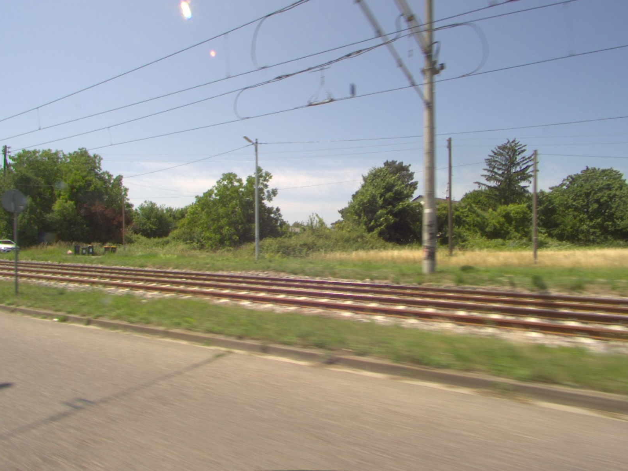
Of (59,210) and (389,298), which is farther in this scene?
(59,210)

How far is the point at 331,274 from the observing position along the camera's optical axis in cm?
1435

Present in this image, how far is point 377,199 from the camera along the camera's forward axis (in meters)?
44.8

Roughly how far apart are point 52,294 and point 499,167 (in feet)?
278

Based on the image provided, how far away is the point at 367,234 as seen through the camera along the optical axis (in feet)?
138

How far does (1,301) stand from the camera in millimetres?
9188

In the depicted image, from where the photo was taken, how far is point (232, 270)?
1665cm

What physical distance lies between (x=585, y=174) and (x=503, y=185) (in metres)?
17.8

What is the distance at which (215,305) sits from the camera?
26.7ft

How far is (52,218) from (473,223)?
2189 inches

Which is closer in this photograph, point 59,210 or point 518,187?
point 59,210

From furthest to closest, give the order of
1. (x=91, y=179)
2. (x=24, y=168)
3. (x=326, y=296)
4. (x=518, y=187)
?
(x=518, y=187)
(x=91, y=179)
(x=24, y=168)
(x=326, y=296)

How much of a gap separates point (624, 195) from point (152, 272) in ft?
275

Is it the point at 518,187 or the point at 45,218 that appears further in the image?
the point at 518,187

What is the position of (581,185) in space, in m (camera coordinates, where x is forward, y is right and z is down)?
(77.00, 52.02, -9.36)

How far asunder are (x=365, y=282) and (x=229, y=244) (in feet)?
90.0

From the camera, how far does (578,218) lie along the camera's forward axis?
243 feet

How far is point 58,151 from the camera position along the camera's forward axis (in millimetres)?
54108

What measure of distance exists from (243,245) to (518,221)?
149ft

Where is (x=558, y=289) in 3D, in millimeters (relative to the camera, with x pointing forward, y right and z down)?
(11107, 6902, 1454)

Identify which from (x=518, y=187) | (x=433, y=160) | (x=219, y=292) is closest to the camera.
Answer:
(x=219, y=292)

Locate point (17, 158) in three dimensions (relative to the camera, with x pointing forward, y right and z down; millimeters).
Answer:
(46054, -36346, -9046)

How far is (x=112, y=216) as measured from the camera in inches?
1869
